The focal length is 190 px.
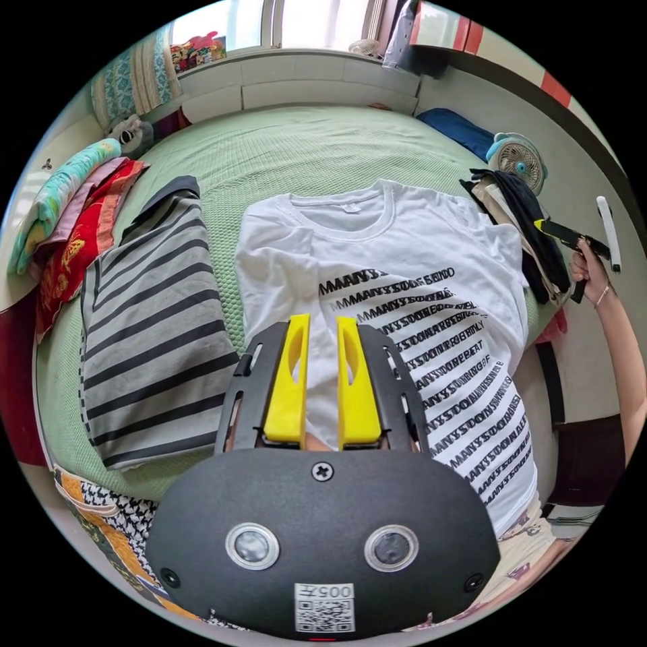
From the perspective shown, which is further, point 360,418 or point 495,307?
point 495,307

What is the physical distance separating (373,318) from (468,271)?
24.5 cm

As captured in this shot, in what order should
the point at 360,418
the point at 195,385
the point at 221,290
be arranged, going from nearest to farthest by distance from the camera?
the point at 360,418 < the point at 195,385 < the point at 221,290

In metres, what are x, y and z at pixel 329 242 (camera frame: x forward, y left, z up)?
(0.291, -0.006, 0.138)

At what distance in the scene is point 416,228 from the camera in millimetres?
324

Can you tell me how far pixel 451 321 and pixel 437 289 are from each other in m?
0.057

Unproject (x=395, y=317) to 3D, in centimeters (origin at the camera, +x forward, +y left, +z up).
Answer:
(26.3, -10.2, 1.5)

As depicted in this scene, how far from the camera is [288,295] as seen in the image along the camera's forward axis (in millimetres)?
257

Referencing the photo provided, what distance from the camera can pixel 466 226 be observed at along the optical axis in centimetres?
34.8

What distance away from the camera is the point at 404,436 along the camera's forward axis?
0.061 metres

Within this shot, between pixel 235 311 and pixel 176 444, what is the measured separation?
0.644 feet

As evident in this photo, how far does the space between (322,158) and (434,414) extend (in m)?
0.612

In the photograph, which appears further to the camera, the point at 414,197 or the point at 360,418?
the point at 414,197

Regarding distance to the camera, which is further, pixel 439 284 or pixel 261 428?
pixel 439 284

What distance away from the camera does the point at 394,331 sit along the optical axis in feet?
0.844

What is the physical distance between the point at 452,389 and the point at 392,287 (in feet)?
0.601

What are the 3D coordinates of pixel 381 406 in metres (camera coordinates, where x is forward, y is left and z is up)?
(0.072, -0.023, -0.032)

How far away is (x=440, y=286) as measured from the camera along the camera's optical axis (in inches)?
11.37

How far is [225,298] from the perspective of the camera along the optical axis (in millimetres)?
246

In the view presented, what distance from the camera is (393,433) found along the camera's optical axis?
62mm

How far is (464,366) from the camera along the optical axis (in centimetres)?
25.4

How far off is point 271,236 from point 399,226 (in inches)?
9.37

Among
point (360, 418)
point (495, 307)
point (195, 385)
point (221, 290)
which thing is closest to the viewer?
point (360, 418)
